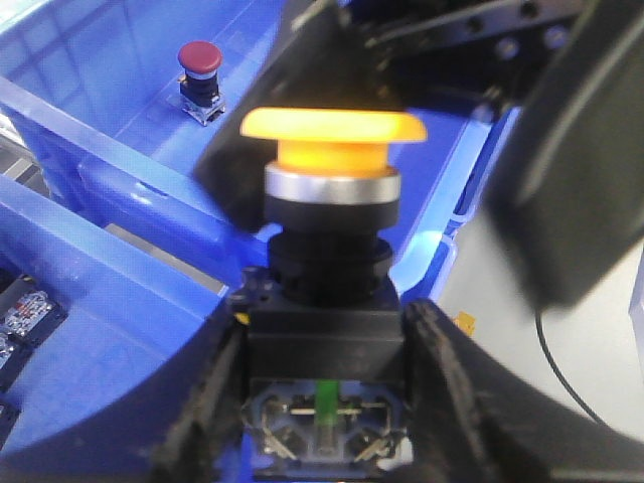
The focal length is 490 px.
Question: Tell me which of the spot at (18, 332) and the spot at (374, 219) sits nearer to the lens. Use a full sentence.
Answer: Of the spot at (18, 332) and the spot at (374, 219), nearest the camera position is the spot at (374, 219).

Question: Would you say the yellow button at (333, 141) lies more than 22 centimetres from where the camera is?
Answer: No.

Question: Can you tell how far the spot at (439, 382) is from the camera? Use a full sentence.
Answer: The depth at the spot at (439, 382) is 8.5 centimetres.

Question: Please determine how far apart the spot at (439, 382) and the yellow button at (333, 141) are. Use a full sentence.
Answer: The distance from the spot at (439, 382) to the yellow button at (333, 141) is 5.3 centimetres.

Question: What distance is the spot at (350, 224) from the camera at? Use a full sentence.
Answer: The picture puts the spot at (350, 224) at a depth of 10.8 centimetres.

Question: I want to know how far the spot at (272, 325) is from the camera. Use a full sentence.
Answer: Seen from the camera, the spot at (272, 325) lies at a depth of 10.5 centimetres.

